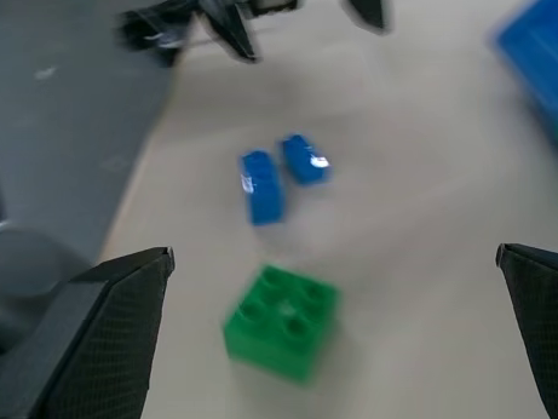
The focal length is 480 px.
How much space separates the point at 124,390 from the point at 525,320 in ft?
0.240

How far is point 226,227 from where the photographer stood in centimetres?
23.1

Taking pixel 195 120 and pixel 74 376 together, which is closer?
pixel 74 376

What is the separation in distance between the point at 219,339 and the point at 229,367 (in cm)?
1.3

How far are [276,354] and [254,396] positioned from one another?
17 mm

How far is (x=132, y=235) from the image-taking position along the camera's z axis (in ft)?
0.749

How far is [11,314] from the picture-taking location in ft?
1.118

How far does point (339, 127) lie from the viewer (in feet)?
0.953

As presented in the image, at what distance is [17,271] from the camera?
35.1 centimetres

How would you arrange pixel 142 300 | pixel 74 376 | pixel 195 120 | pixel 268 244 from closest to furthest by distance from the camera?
pixel 74 376
pixel 142 300
pixel 268 244
pixel 195 120

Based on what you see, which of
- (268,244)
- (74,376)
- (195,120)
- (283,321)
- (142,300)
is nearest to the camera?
(74,376)

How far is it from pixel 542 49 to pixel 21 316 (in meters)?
0.382

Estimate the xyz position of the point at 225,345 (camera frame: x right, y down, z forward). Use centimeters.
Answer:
(-2.0, 5.1, 18.0)

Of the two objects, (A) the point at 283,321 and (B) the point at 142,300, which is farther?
(A) the point at 283,321

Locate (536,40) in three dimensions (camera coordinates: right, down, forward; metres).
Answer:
(0.155, -0.102, 0.277)

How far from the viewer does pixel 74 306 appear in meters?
0.071

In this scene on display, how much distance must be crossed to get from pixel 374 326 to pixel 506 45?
0.221m

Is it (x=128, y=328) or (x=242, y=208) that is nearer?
(x=128, y=328)

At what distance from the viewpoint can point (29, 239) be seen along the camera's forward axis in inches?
14.52

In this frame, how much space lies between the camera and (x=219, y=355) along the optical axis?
17.8 centimetres

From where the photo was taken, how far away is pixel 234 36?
0.921 feet

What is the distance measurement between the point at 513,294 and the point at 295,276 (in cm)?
9.4

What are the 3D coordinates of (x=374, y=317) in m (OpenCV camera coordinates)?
(0.038, 0.043, 0.185)
